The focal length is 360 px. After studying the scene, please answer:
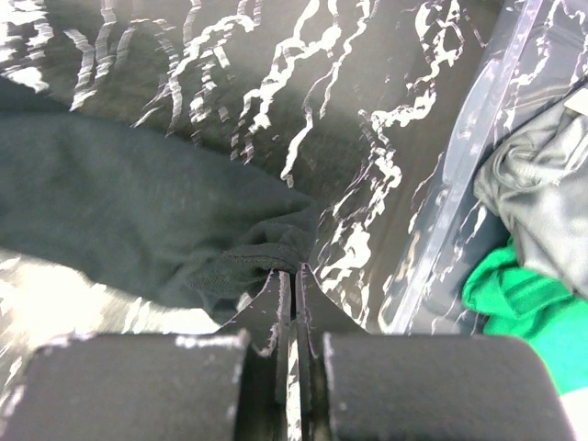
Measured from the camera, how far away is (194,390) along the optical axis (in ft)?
0.102

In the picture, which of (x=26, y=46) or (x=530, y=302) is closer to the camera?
(x=26, y=46)

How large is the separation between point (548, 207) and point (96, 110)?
1.279ft

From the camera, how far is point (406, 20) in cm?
32.5

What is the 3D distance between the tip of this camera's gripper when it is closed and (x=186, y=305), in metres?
0.175

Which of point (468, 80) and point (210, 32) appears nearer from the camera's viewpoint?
point (210, 32)

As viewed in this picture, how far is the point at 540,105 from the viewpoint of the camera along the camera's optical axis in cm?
35.2

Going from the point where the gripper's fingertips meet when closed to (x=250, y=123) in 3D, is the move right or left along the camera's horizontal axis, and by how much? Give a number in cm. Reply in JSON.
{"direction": "left", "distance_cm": 4.0}

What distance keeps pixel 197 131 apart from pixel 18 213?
0.493ft

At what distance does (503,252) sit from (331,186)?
0.602 feet

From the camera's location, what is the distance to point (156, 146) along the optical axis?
274 mm

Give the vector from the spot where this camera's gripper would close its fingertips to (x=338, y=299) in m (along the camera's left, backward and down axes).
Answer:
(-0.041, -0.200, 0.053)

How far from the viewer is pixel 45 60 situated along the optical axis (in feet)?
0.942

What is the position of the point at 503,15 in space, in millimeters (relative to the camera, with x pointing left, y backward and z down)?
(-194, -337, -198)

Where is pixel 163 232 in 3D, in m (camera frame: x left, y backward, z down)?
(0.103, -0.278, 0.007)

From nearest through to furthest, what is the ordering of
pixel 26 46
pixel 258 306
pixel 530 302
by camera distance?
pixel 258 306 → pixel 26 46 → pixel 530 302

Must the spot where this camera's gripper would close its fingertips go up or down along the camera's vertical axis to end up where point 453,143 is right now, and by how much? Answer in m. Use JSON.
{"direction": "up", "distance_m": 0.077}

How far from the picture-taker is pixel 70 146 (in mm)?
266

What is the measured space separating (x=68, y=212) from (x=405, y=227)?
0.960ft

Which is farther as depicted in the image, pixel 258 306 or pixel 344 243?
pixel 344 243

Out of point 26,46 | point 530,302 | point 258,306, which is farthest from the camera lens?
point 530,302

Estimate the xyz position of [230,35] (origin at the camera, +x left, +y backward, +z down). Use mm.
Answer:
(58, -305, -161)

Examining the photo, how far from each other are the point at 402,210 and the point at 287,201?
0.432 feet

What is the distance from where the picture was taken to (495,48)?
335 millimetres

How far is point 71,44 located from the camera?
0.946 feet

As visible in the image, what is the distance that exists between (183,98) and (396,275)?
0.255 meters

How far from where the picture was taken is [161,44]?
0.298 m
